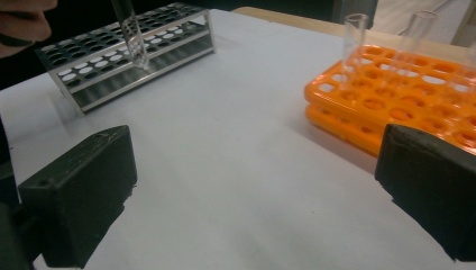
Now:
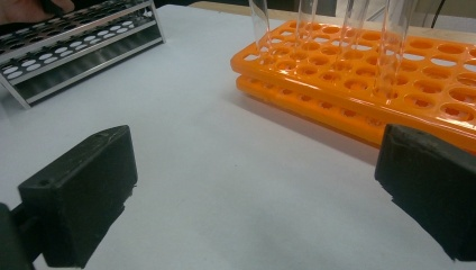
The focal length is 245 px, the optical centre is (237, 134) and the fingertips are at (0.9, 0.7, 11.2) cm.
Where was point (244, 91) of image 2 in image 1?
[312, 121]
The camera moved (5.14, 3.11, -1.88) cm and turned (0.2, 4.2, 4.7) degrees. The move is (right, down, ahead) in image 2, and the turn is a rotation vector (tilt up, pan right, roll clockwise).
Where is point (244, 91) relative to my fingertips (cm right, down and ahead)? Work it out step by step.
In image 1: (312, 121)
Lens distortion: small
Corrected for the turn = (312, 121) rotated by (-0.2, -4.2, -4.7) degrees = (292, 117)
Parallax in x = 292 - 244 = 48 px
Pixels from centre = 292 - 237 = 55 px
Depth = (focal length * move right - pixels from centre * move ahead) / parallax = (245 * 5.14 - 55 * (-1.88)) / 48 = (1259.3 - (-103.4)) / 48 = 1362.7 / 48 = 28.4 cm
Right of the camera = (x - centre x) * depth / focal length = (244 - 237) * 28.4 / 245 = 0.8 cm
Down from the camera = (y - centre y) * depth / focal length = (91 - 134) * 28.4 / 245 = -5.0 cm
From the fingertips = (right, down, depth) - fingertips = (0.8, -5.0, 28.4) - (0.9, 0.7, 11.2) = (-0.1, -5.7, 17.2) cm
Between the fingers? no
